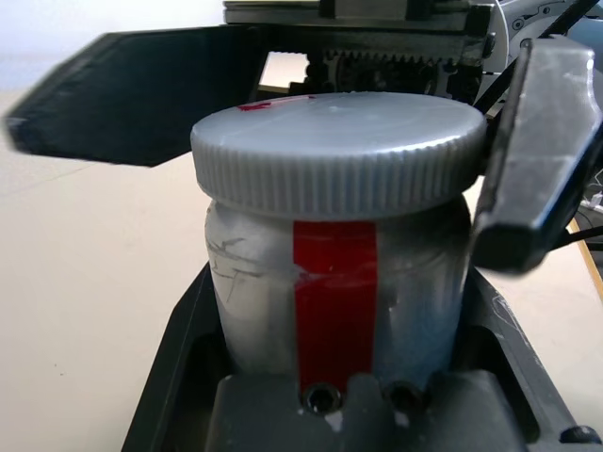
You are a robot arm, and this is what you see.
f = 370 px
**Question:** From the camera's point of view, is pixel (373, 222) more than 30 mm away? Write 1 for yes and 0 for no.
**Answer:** 1

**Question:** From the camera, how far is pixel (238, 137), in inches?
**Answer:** 2.6

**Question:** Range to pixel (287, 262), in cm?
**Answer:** 6.5

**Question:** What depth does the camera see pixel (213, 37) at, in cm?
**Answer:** 11.0

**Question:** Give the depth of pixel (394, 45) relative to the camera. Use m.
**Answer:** 0.117

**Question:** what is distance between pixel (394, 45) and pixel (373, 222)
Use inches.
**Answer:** 3.2

